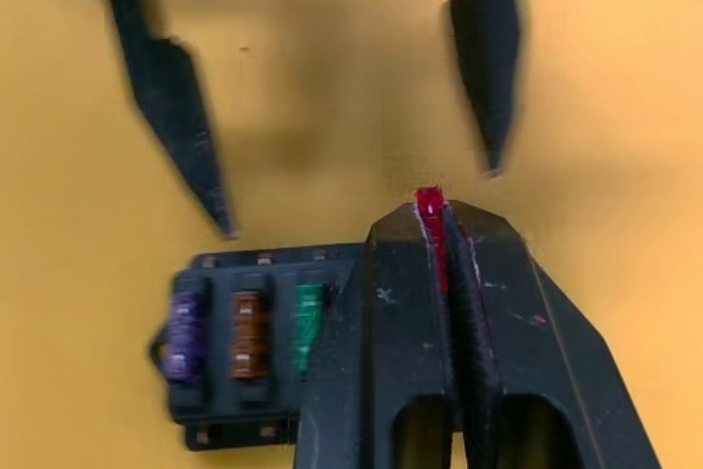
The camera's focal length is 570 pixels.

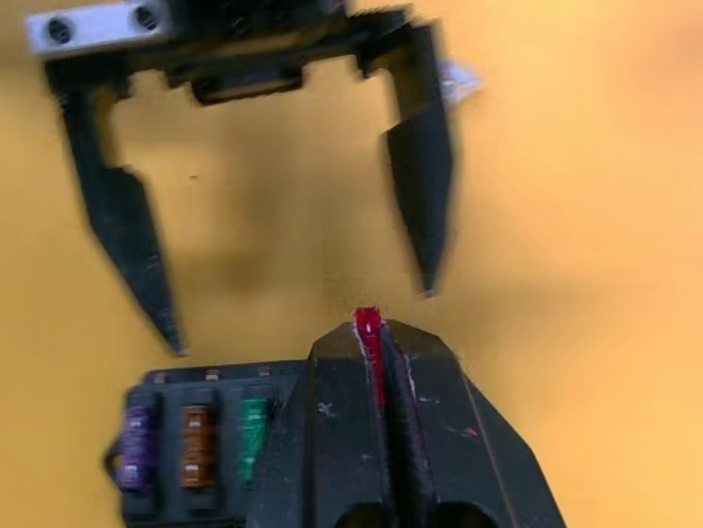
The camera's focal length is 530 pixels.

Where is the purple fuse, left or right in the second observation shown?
Left.
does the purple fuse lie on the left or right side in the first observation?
Left.
